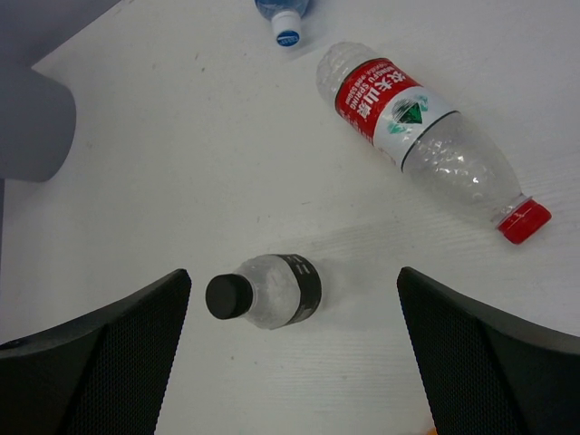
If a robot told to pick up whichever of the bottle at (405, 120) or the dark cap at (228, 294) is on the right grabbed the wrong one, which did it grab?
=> the dark cap
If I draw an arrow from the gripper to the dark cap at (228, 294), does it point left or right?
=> left
